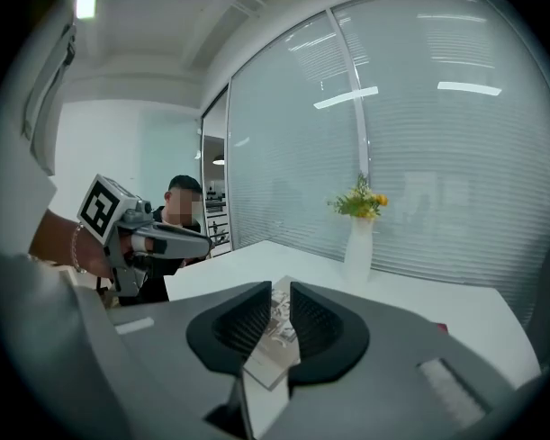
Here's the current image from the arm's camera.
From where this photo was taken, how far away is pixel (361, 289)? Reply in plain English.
The camera is separated from pixel (361, 289) by 36.5 cm.
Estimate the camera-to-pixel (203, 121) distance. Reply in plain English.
The camera sees pixel (203, 121) at a depth of 172.0 cm.
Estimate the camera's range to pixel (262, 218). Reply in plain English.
The camera sees pixel (262, 218) at a depth of 92.2 cm.
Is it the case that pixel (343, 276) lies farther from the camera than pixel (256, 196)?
No.
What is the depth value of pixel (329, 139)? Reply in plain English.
Seen from the camera, pixel (329, 139) lies at a depth of 52.4 cm.
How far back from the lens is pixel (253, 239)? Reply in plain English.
From the viewpoint of this photo, pixel (253, 239) is 103.4 cm away.
